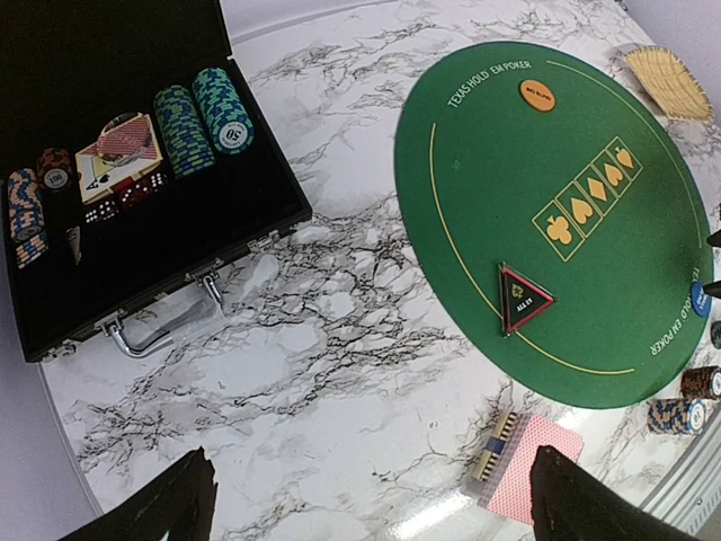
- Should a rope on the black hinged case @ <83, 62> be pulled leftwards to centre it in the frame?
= no
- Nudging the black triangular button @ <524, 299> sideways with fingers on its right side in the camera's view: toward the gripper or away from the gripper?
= toward the gripper
